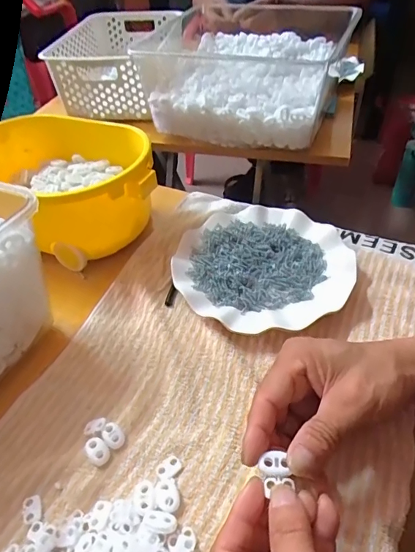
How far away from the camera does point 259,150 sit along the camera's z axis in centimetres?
67.1

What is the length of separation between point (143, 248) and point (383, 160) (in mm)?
1307

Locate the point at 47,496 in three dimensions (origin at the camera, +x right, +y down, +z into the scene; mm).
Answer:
(-115, 158, 303)

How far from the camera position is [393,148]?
150.6 centimetres

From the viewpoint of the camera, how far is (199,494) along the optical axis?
298 millimetres

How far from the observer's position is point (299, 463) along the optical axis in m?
0.254

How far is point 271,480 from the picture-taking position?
0.257 meters

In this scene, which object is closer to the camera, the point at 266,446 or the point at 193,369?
the point at 266,446

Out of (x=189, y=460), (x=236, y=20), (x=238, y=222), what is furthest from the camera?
(x=236, y=20)

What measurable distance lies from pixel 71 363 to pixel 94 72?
0.536 meters

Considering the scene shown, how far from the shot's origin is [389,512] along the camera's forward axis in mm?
283

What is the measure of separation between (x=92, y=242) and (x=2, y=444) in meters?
0.212

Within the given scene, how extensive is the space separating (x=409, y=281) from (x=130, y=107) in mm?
557

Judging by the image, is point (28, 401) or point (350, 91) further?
point (350, 91)

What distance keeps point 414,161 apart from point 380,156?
146 millimetres

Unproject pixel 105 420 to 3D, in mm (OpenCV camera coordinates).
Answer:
(-82, 115, 336)

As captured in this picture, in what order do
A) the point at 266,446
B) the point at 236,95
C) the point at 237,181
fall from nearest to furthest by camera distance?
the point at 266,446, the point at 236,95, the point at 237,181

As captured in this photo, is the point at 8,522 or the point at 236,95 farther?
the point at 236,95

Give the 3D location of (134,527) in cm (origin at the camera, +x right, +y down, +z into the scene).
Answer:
(-4.9, 16.8, 28.0)

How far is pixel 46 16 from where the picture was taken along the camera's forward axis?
1.589 m

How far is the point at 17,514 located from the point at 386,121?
157.6 centimetres

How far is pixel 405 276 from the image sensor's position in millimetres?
444

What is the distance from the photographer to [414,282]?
1.423 feet
